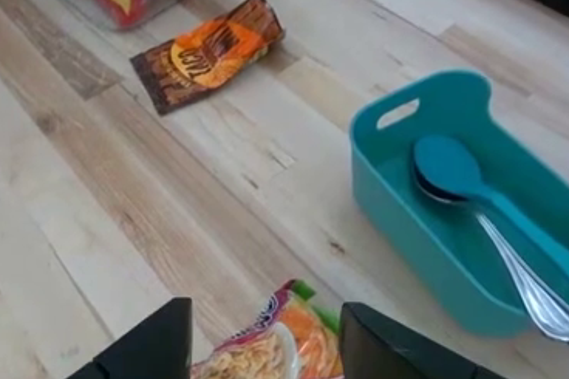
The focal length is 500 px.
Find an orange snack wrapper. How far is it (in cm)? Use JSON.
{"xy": [195, 62], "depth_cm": 42.4}
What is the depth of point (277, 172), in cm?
36.3
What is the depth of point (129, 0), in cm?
44.4
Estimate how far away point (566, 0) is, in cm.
41.6
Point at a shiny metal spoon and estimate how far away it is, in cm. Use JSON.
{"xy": [563, 325], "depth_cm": 22.0}
